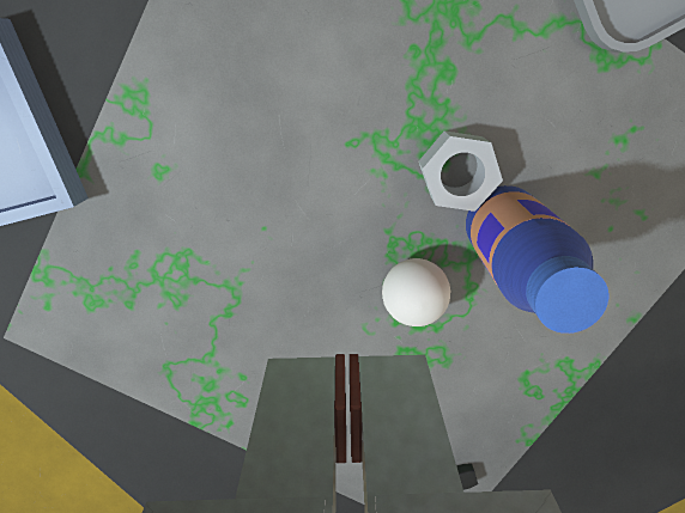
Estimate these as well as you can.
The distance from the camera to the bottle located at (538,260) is 23.6 cm.
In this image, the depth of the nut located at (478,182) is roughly 30.5 cm.
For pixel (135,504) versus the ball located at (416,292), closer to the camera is the ball located at (416,292).
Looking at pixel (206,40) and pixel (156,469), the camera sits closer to pixel (206,40).
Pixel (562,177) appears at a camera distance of 31.6 cm.
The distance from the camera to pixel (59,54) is 29.7 cm.
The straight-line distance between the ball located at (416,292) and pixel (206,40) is 17.6 cm.
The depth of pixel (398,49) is 29.3 cm.
